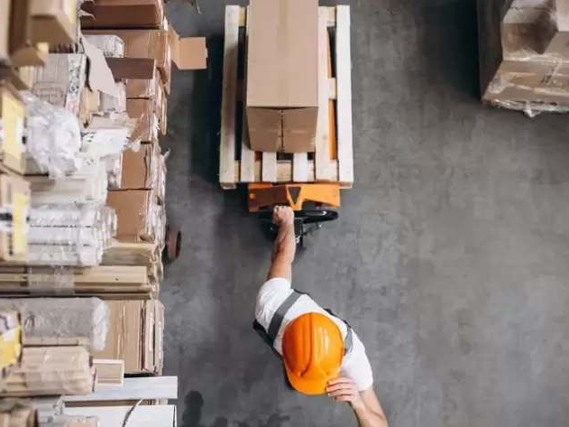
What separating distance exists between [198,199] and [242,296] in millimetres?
673

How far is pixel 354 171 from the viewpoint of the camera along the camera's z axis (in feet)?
12.8

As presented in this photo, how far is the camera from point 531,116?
3968 mm

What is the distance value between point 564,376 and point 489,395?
1.53 feet

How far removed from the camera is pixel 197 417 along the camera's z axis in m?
3.59

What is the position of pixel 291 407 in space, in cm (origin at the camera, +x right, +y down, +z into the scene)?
(4, 113, 360)

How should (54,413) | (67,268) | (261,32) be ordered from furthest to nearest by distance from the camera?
(261,32) > (67,268) > (54,413)

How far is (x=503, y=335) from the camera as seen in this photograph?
145 inches

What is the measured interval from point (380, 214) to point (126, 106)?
65.0 inches

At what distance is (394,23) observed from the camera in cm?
414

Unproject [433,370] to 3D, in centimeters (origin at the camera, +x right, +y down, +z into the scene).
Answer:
(88, 93, 365)

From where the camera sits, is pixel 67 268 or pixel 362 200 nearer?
pixel 67 268

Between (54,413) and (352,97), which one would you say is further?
(352,97)

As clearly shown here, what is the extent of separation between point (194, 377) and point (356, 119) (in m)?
1.90

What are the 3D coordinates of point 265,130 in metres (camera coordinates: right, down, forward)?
(-0.10, -0.46, 3.41)

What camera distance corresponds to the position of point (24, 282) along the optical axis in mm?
2593

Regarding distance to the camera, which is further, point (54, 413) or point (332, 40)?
point (332, 40)

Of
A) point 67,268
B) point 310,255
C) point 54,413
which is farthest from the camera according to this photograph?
point 310,255

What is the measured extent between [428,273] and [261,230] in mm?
1066

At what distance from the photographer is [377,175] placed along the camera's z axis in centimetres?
391

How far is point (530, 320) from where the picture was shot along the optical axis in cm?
371

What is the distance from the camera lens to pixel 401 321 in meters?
3.71

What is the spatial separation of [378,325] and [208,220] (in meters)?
1.22
